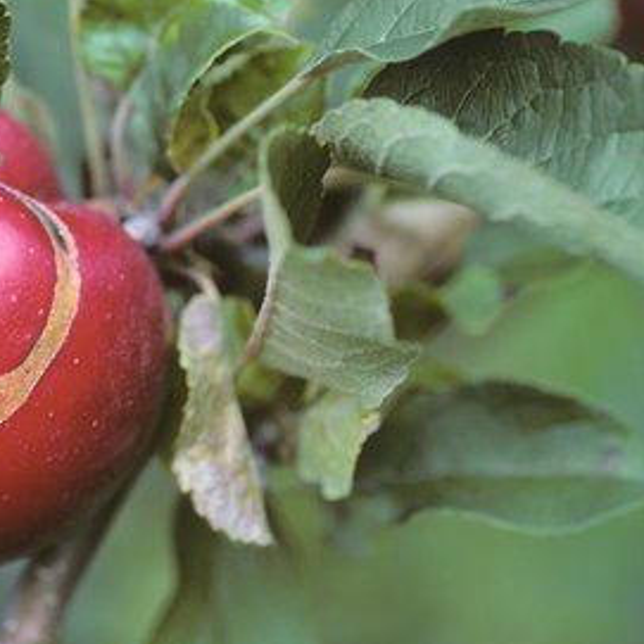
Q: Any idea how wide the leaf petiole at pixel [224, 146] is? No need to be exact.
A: 2mm.
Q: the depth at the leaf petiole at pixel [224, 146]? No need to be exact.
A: 366mm.
